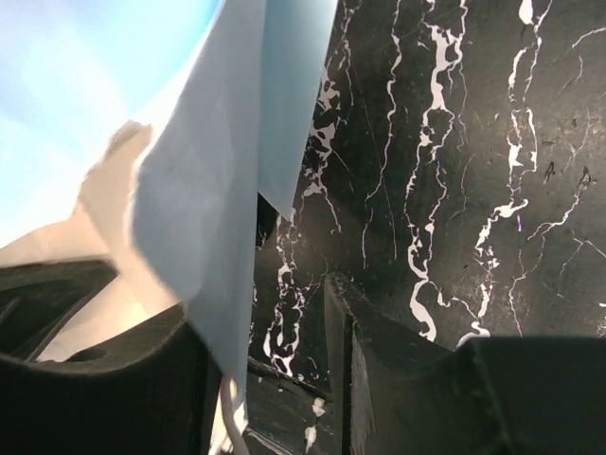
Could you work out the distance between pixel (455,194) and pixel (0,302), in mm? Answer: Close to 289 mm.
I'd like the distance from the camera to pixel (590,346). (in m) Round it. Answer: Estimated at 0.03 m.
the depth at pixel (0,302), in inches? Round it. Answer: Roughly 6 in from the viewpoint.
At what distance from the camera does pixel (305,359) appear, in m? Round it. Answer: Approximately 0.40 m.
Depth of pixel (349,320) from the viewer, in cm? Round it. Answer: Pixel (349,320) sits about 10 cm away.
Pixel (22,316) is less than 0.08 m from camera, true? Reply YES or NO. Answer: NO
